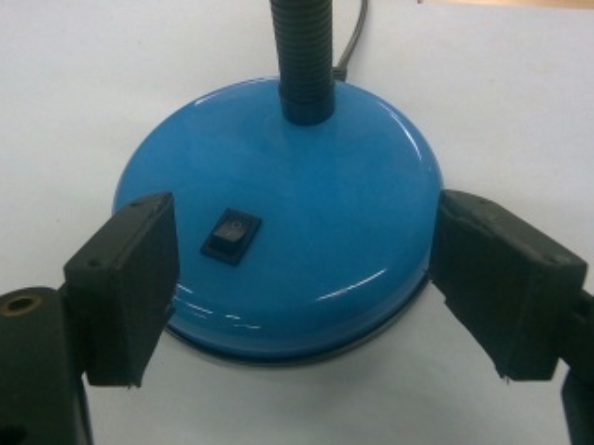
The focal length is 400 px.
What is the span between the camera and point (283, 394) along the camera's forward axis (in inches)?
5.49

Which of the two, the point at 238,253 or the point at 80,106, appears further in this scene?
the point at 80,106

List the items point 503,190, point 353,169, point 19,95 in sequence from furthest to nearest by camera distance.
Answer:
1. point 19,95
2. point 503,190
3. point 353,169

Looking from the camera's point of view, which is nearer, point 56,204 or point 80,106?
point 56,204

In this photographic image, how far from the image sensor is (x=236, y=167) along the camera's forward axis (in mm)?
167

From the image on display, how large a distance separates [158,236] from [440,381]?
108 millimetres

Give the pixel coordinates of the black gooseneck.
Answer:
(305,56)

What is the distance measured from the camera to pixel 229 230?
5.77 inches

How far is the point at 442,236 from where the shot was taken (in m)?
0.099

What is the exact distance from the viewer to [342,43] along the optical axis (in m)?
0.260

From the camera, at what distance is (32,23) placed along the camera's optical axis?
0.307 meters

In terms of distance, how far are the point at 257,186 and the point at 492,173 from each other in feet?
0.365

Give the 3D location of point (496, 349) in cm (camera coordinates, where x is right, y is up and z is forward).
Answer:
(4.0, -2.6, 8.3)

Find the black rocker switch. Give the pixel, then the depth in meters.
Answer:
(232, 234), 0.146 meters

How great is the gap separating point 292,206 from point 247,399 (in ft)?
0.233

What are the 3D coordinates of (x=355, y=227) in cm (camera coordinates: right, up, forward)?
(2.1, -0.2, 14.9)

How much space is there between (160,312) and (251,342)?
0.055 metres

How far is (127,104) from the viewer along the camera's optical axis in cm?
23.8

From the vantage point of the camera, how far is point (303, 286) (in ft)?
0.451
